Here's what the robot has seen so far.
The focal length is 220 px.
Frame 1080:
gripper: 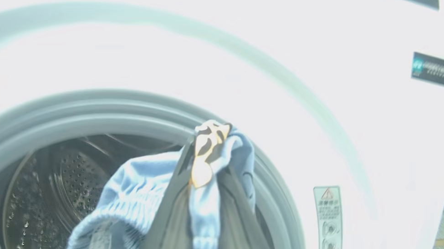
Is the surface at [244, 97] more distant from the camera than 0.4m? no
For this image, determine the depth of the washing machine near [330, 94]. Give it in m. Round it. about 0.19m
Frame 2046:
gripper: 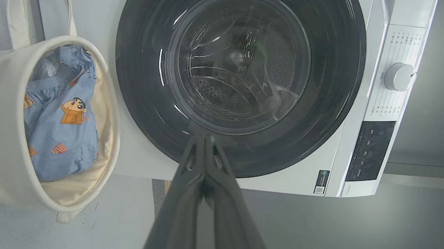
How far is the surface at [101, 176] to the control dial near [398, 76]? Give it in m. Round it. about 0.69m
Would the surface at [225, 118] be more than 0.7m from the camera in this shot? no
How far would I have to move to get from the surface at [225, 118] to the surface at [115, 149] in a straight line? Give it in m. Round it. about 0.29m
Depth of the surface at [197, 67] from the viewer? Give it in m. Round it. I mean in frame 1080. about 0.19m
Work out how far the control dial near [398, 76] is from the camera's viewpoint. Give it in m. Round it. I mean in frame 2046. about 0.48m
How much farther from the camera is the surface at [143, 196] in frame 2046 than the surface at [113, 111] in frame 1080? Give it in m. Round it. 1.21m
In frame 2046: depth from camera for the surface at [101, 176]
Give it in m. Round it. about 0.50m
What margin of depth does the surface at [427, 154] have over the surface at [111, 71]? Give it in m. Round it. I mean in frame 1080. about 0.04m
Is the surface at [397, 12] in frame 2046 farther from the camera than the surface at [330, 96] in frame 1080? yes
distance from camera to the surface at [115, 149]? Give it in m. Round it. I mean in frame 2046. about 0.55m
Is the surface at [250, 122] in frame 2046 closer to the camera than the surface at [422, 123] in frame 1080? no
